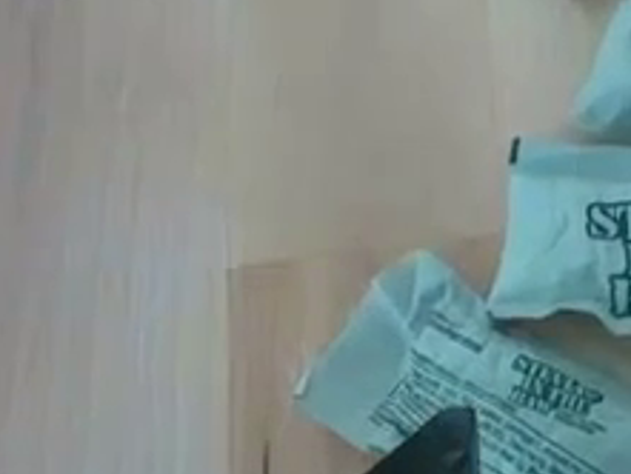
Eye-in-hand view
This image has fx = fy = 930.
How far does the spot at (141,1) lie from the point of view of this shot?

~6.7 inches

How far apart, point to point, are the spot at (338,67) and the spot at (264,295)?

~1.6 inches

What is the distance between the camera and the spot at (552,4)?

~5.8 inches

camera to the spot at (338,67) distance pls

~6.1 inches

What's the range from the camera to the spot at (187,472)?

~5.3 inches

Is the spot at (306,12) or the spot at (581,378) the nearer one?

the spot at (581,378)

